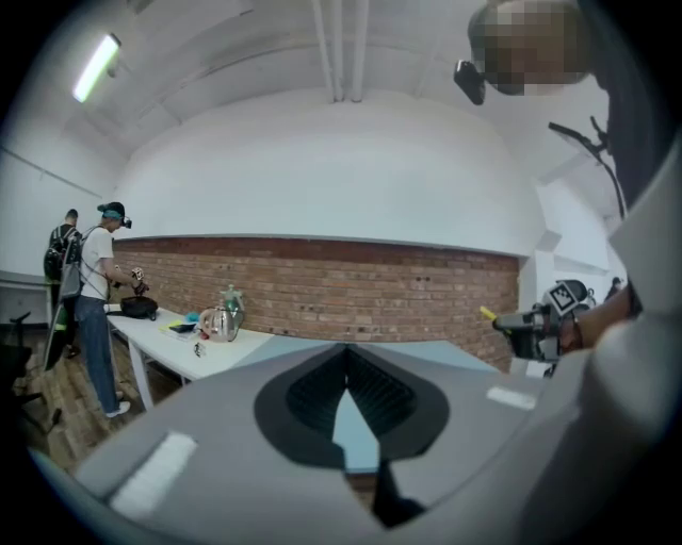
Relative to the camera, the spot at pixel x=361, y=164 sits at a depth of 98.9 cm.
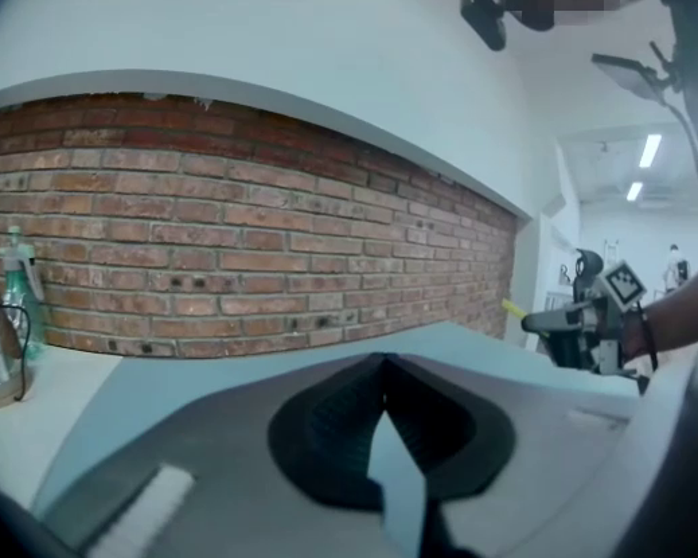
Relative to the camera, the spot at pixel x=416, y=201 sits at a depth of 72.6 cm.
